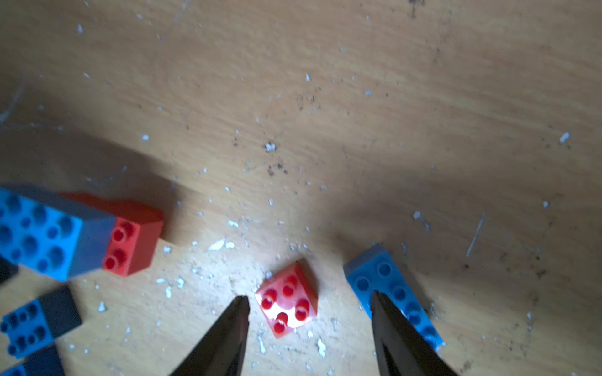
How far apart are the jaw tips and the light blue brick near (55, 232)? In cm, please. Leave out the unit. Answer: 13.5
